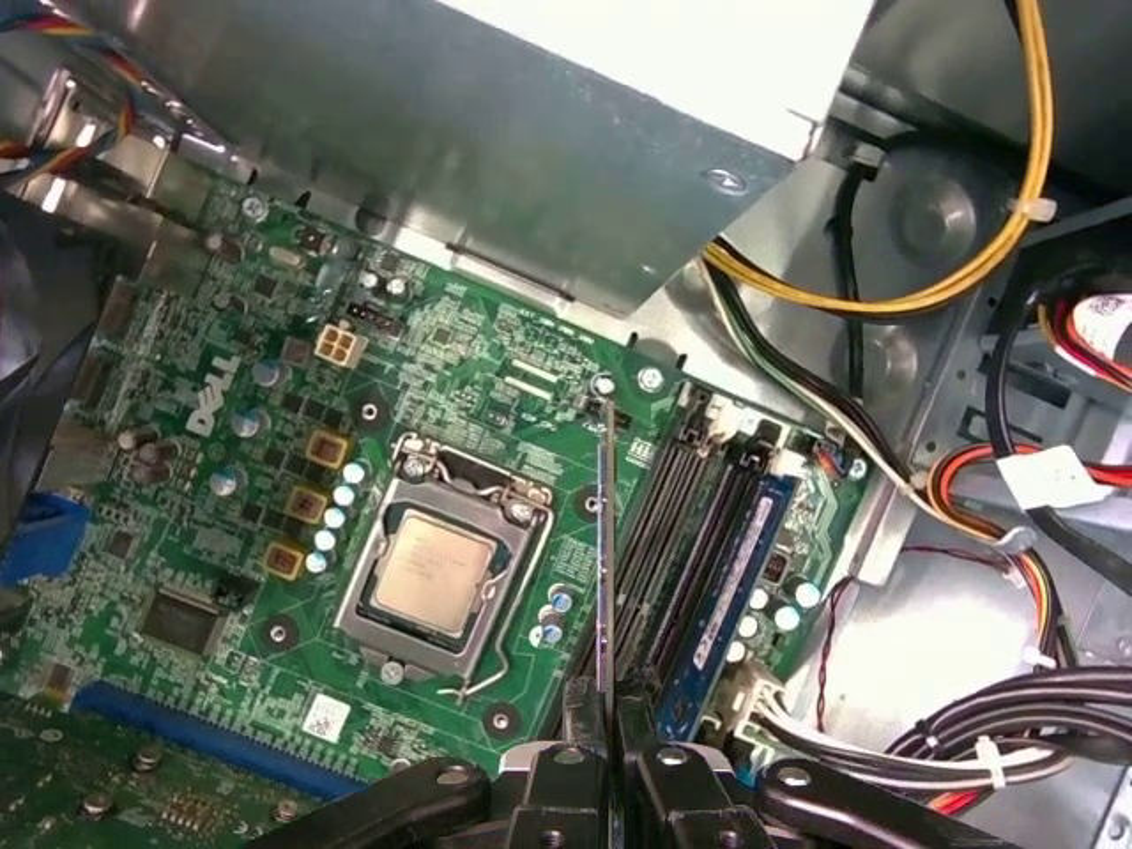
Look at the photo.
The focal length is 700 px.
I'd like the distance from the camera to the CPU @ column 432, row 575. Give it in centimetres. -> 21.4 centimetres
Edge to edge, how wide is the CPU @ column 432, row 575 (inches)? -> 1.2 inches
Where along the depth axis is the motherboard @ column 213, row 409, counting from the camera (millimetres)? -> 216 millimetres
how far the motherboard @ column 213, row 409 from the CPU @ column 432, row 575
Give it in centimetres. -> 8.5 centimetres
